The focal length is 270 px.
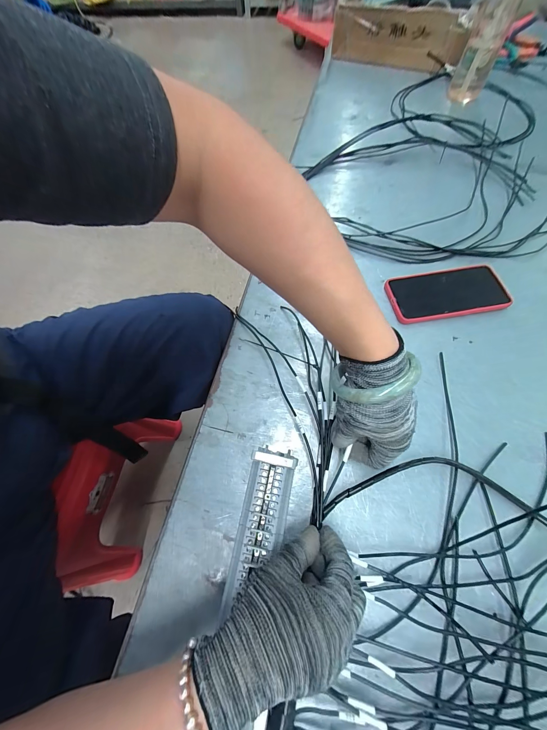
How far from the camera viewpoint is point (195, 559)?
27.2 cm

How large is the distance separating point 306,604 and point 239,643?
0.159 feet

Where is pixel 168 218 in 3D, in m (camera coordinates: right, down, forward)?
(-0.082, -0.115, 0.208)

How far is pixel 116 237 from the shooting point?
104.2 centimetres

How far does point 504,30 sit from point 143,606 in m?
1.18

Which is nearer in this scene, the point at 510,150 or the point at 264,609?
the point at 264,609

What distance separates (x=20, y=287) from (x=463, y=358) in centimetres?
149.6

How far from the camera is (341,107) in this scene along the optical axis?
2.218ft

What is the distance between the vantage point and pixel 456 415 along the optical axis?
330 mm

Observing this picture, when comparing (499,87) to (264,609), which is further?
(499,87)

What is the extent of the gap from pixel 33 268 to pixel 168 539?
1.29 metres

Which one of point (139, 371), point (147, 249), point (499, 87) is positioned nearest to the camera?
point (139, 371)

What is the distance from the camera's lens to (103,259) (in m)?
1.06

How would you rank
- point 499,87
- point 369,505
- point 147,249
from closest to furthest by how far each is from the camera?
point 369,505, point 499,87, point 147,249

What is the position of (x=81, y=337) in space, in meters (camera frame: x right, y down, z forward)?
(-0.260, -0.037, 0.360)

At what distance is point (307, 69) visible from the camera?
6.077 feet

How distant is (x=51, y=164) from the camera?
123mm

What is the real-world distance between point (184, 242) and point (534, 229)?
3.299ft

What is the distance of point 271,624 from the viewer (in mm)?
178

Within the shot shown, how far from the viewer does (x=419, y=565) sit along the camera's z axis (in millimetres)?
262

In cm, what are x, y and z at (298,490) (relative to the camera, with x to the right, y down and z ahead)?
(2.7, 13.9, 29.6)

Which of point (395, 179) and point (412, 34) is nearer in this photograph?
point (395, 179)
